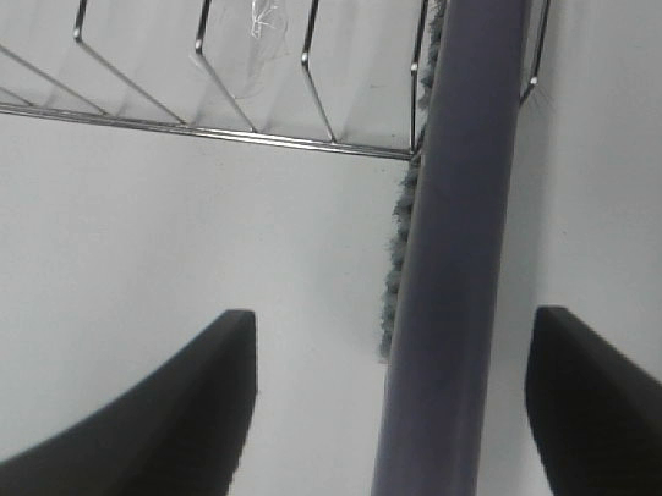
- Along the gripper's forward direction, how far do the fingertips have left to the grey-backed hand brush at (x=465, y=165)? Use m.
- Around 0.093 m forward.
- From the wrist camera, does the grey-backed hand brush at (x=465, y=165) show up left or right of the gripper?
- Pretty sure it's right.
